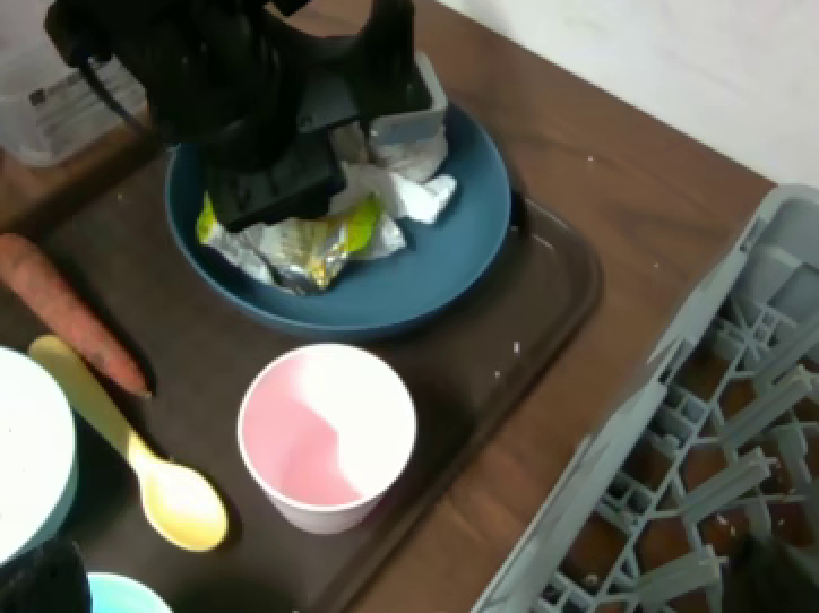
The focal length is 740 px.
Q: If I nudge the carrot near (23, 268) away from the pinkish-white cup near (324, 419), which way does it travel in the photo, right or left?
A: Left
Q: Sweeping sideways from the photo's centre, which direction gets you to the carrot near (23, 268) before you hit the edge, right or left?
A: Left
